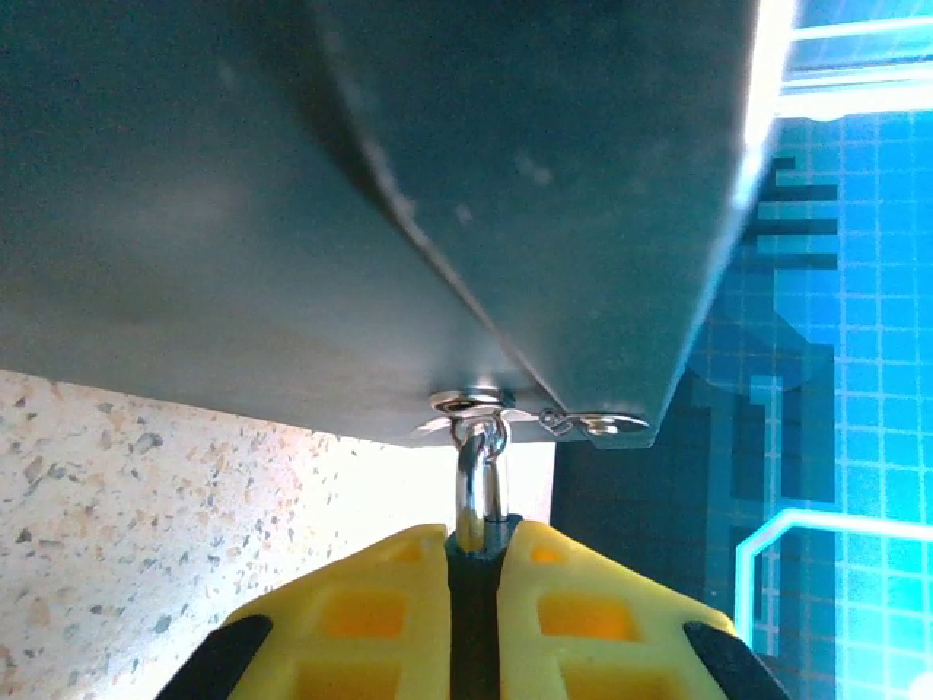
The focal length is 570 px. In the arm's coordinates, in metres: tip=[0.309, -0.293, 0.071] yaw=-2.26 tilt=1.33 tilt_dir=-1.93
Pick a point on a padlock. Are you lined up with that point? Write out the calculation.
Padlock: at (477, 489)
Where the gripper would land if lowered vertically: (168, 513)
Gap right in the picture ≈ -0.005 m (as if seen from straight overhead; perspective puts the point's pixel right of the landing spot)
Gap up in the picture ≈ 0.014 m
Picture right, in the arm's axes = (cos(yaw), sin(yaw)) = (cos(-2.26), sin(-2.26)) = (-0.636, -0.772)
Picture up, in the arm's axes = (-sin(yaw), cos(yaw)) = (0.772, -0.636)
Move = gap right · picture right + gap up · picture up = -0.005 · (-0.636, -0.772) + 0.014 · (0.772, -0.636) = (0.014, -0.005) m
Goal = tip + move = (0.309, -0.293) + (0.014, -0.005) = (0.323, -0.298) m
Distance to move = √(0.014² + (-0.005)²) = 0.015 m
Lined up (within 0.02 m)? 0.015 < 0.02, so yes
